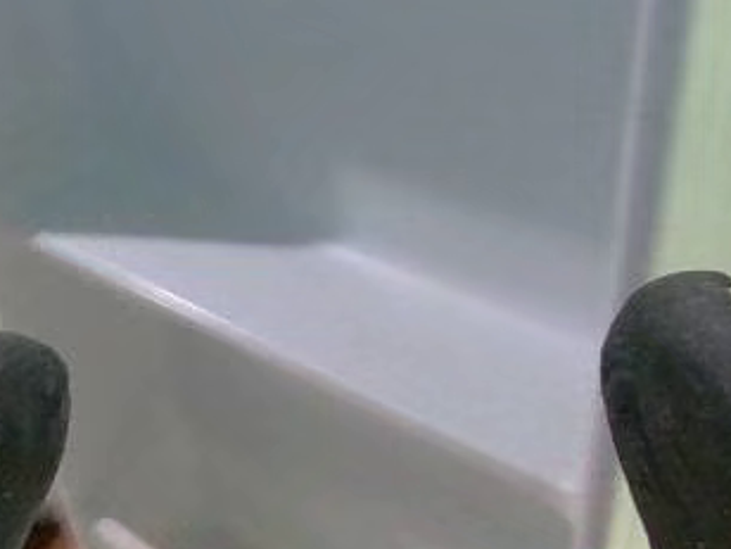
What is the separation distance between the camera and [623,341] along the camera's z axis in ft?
0.330

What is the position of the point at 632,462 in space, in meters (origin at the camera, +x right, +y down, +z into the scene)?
(0.027, 0.019, 0.099)

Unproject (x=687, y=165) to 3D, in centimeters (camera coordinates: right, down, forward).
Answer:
(6.4, -2.2, 20.1)

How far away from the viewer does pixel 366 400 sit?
0.350 m

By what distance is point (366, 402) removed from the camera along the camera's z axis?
351 mm

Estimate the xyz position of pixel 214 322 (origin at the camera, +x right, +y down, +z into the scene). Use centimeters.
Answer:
(-6.2, 2.0, 39.3)

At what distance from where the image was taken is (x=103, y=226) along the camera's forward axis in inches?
17.84

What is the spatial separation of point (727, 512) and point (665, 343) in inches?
0.72

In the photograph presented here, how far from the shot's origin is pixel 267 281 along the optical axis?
1.332 feet

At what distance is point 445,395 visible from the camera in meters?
0.343

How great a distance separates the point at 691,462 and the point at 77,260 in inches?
15.61

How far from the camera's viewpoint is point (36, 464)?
0.095 metres

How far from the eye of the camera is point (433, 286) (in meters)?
0.385

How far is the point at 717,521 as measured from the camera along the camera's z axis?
0.266 ft
